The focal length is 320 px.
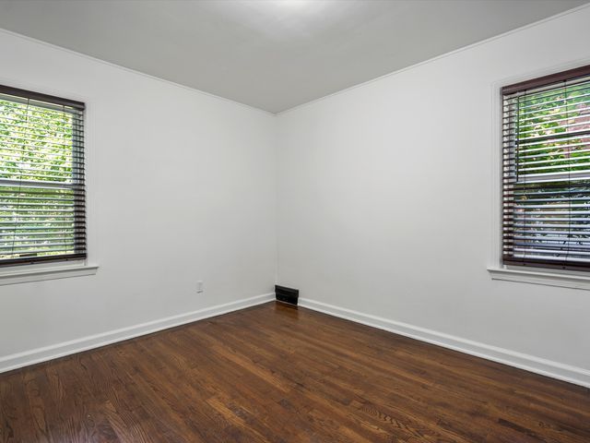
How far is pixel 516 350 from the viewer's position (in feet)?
8.17

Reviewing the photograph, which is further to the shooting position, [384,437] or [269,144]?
[269,144]

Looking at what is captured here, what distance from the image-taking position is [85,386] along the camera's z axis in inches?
88.5

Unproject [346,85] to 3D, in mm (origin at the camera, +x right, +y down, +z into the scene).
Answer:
(571, -1517, 3518)

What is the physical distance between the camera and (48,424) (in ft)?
6.10

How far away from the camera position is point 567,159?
2.30 metres

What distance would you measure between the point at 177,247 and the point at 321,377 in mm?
2048

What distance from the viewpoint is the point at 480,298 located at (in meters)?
2.68

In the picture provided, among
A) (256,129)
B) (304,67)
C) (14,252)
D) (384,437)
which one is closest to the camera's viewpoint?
(384,437)

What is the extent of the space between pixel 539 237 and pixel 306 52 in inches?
95.7

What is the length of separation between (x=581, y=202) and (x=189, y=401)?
9.94 ft

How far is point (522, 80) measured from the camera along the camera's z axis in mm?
2453

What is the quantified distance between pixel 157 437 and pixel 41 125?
8.44 ft

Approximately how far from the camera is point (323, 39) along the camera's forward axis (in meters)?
2.59

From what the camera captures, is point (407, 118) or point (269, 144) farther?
point (269, 144)

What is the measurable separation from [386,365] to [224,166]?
9.22 feet

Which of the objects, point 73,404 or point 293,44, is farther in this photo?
point 293,44

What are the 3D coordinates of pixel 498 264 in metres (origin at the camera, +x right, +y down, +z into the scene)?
(1.67, 0.35, 2.60)

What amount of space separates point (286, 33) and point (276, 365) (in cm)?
266

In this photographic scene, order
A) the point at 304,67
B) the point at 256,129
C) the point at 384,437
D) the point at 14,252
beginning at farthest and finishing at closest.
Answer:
the point at 256,129
the point at 304,67
the point at 14,252
the point at 384,437

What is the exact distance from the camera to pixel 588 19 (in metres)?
2.19

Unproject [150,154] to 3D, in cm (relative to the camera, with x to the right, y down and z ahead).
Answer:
(-149, -69, 327)

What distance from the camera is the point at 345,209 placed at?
3.68 meters
